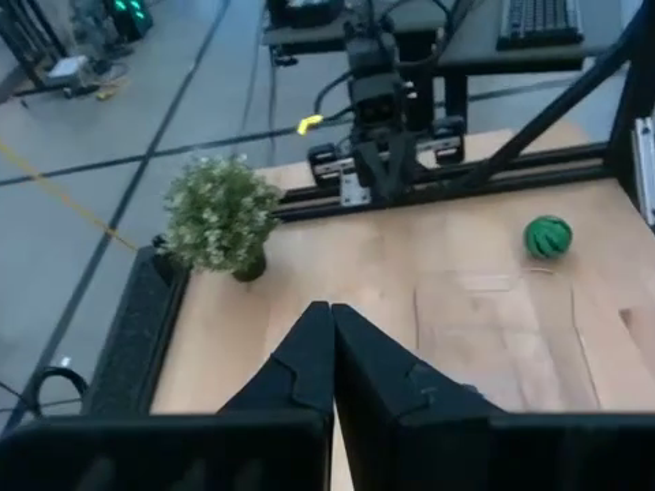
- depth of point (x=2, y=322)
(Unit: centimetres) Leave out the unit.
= 207.8
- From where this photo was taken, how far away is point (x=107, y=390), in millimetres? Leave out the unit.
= 679
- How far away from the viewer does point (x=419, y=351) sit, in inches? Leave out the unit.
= 23.8
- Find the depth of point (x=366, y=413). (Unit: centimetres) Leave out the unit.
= 7.5
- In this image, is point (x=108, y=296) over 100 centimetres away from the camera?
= yes
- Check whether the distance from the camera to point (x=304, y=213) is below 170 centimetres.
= yes
